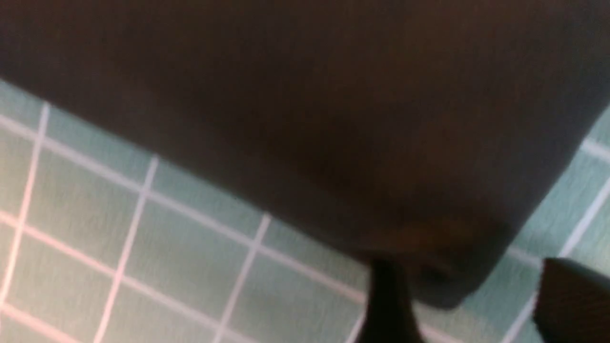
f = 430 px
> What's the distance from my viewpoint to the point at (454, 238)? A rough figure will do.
15 centimetres
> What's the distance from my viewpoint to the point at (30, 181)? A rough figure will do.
18 centimetres
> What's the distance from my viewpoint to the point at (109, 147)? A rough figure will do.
17 centimetres
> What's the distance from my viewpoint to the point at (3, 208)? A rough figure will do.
19 centimetres
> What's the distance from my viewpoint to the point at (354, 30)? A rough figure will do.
14 centimetres
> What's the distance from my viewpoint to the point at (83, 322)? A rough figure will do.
19 centimetres
